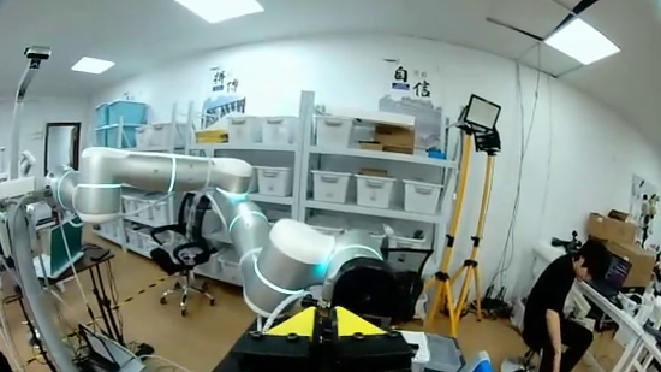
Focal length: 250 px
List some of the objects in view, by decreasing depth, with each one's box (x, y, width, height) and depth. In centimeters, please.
- blue storage bin: [107, 100, 41, 25]; 236.0 cm
- cardboard box: [374, 124, 41, 30]; 197.4 cm
- white storage bin: [255, 166, 37, 31]; 197.1 cm
- white storage bin: [227, 116, 35, 28]; 195.3 cm
- white storage bin: [262, 117, 37, 27]; 192.6 cm
- white storage bin: [311, 170, 40, 33]; 187.2 cm
- white storage bin: [356, 175, 39, 33]; 182.2 cm
- metal shelf: [305, 200, 140, 24]; 182.1 cm
- white storage bin: [316, 117, 37, 31]; 180.3 cm
- yellow tripod: [449, 153, 46, 171]; 179.9 cm
- white storage bin: [404, 179, 38, 35]; 174.8 cm
- black office chair: [150, 193, 66, 124]; 166.2 cm

